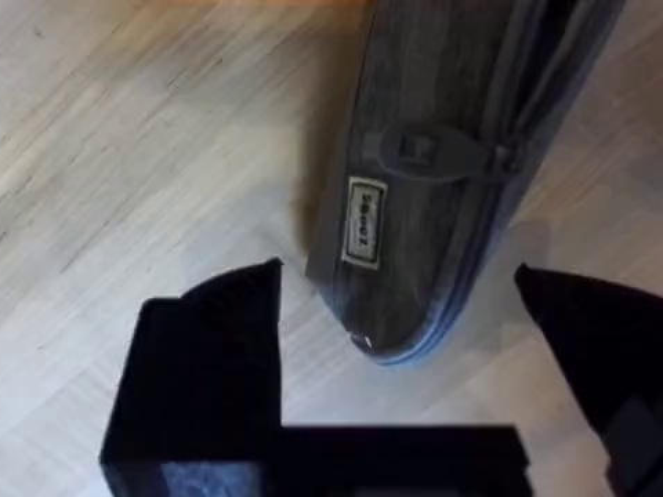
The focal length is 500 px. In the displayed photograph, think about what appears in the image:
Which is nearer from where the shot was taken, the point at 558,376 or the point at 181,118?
the point at 181,118

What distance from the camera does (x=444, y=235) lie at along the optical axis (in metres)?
0.196

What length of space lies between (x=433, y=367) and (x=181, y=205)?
0.522ft

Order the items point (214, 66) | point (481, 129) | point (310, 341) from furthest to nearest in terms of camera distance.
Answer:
point (310, 341) → point (214, 66) → point (481, 129)

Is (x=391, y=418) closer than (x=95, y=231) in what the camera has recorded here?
No

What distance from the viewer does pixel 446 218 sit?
19.5cm

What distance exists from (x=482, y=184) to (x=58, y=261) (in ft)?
0.661

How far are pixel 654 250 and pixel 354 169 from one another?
0.563 feet

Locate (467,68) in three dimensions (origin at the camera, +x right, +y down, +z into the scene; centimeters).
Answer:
(4.9, -6.6, 19.0)

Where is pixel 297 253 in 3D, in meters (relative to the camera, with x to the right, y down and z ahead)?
(-0.017, 0.003, 0.256)

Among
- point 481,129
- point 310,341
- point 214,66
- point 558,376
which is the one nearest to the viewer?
point 481,129

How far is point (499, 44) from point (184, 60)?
0.142 m

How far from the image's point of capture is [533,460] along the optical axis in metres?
0.298

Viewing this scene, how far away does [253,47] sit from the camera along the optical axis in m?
0.233

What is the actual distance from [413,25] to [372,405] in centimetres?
19.1

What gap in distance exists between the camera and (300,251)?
0.256 meters

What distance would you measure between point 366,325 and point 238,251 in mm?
79

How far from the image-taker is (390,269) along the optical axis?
0.702ft

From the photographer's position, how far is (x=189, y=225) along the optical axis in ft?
0.809

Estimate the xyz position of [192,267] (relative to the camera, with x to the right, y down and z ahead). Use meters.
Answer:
(-0.071, 0.010, 0.251)

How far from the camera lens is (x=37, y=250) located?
9.46 inches

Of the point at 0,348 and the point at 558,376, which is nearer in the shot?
the point at 0,348

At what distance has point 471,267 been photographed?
0.190 meters
